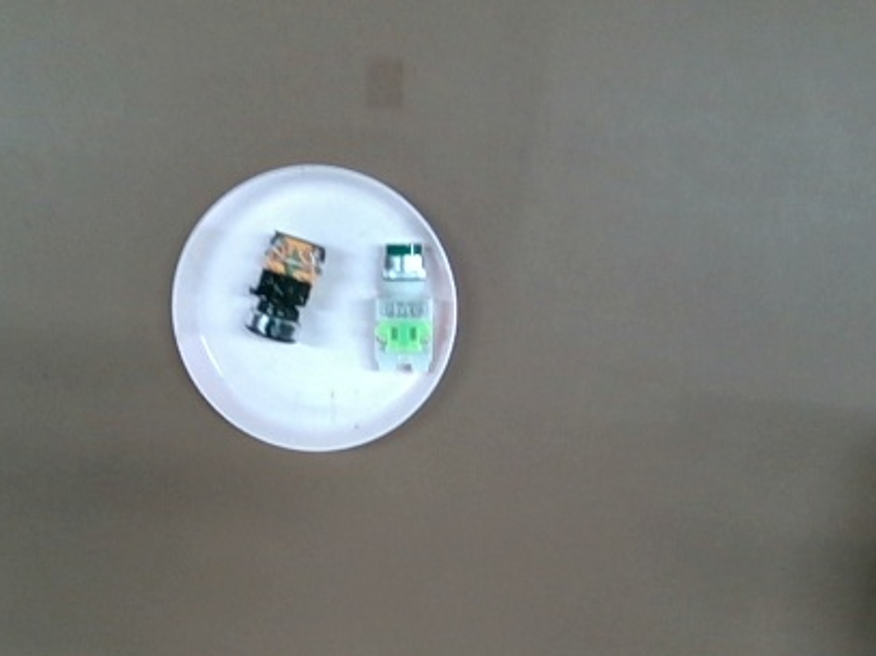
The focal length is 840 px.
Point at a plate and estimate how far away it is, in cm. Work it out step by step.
Position in the image: (319, 409)
Edge pixels: (171, 308), (457, 308)
Apparent size = 457 − 171 = 286 px
True size ≈ 18.7 cm
Distance from the camera = focal length × true size / apparent size = 840 × 18.7 / 286 = 54.9 cm
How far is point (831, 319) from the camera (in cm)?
54.5
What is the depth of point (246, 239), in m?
0.547
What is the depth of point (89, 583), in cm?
59.5
